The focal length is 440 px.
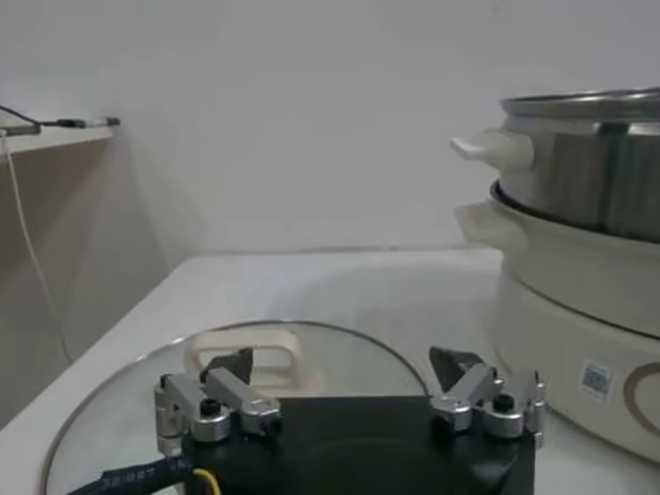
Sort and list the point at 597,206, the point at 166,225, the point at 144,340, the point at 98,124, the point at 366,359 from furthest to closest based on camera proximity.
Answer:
the point at 166,225 → the point at 98,124 → the point at 144,340 → the point at 366,359 → the point at 597,206

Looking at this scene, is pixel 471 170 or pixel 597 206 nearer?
pixel 597 206

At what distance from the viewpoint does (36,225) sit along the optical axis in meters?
0.748

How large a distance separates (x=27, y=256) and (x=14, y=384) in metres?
0.300

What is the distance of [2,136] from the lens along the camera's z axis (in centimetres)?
47.0

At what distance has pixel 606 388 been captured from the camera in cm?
27.4

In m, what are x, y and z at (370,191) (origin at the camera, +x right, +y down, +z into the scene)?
(0.060, -0.084, 0.678)

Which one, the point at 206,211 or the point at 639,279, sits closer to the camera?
the point at 639,279

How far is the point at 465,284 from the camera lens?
561 millimetres

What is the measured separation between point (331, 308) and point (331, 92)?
1.034 feet

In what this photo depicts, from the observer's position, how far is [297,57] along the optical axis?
626 millimetres

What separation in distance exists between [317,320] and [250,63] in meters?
0.385

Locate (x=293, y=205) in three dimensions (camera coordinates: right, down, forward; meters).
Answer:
(-0.058, -0.066, 0.697)

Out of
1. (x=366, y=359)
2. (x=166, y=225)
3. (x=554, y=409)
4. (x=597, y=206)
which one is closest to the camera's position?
(x=597, y=206)

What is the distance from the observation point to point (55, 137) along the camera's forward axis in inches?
21.51

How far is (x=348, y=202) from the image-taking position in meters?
0.687

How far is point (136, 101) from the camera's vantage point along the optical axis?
26.24 inches

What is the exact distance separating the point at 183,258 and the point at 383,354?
1.490ft

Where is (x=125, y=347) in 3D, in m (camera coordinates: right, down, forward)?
(-0.216, 0.106, 0.459)

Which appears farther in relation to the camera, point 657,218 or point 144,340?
point 144,340

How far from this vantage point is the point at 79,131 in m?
0.596

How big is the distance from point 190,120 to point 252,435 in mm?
606

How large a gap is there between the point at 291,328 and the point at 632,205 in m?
0.327
